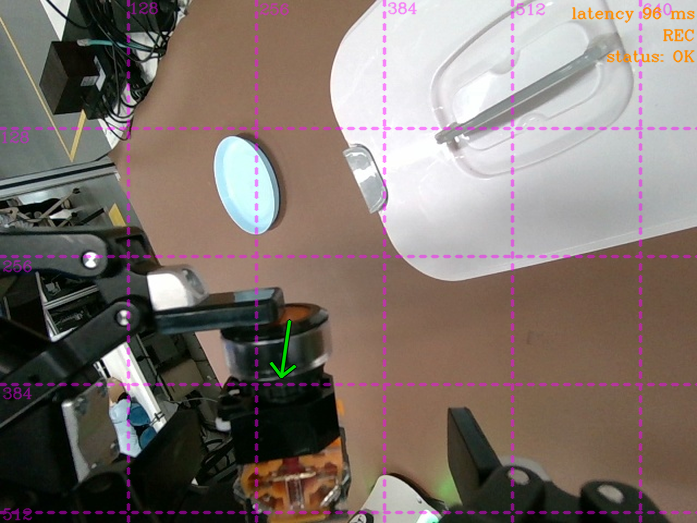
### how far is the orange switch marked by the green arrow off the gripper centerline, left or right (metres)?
Left: 0.025 metres.

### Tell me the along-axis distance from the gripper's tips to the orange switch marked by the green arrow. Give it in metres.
0.056 metres.

